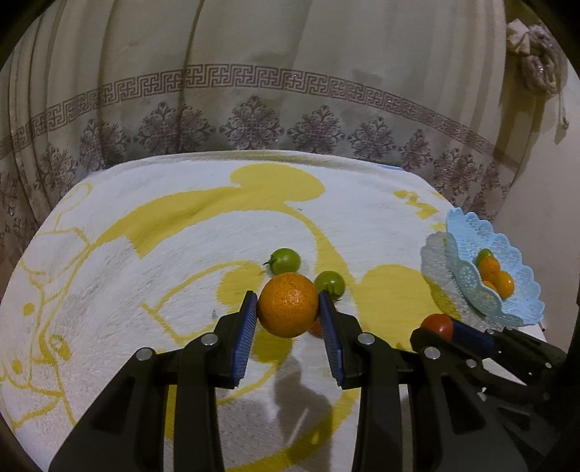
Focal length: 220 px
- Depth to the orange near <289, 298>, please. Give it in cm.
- 10.9 cm
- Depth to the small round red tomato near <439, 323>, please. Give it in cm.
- 11.6 cm
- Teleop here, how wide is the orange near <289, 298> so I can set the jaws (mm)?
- 31 mm
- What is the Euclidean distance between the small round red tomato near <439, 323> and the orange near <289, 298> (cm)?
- 10.4 cm
